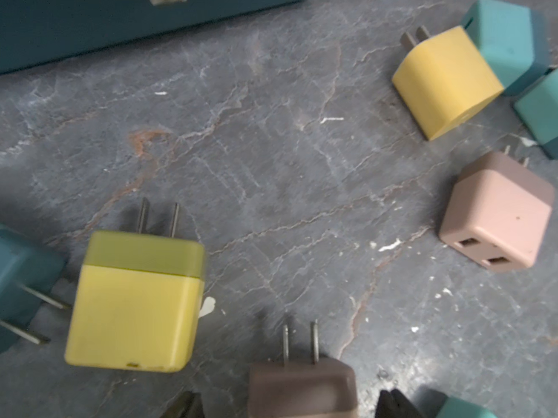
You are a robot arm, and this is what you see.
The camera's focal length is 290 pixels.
Where should a robot be, right or left of the yellow plug at pixel <447, 84>, to pull it away from the side edge of the picture it's nearest?
Answer: Left.
If the camera turned away from the dusty pink cube-shaped plug at pixel <498, 213> by mistake, from which edge of the view would the dusty pink cube-shaped plug at pixel <498, 213> leave, right or left?
Answer: Right.
In a coordinate system for this image where y increases upward, would the yellow plug at pixel <447, 84> get a higher y value than the dusty pink cube-shaped plug at pixel <498, 213>?
Answer: Yes.
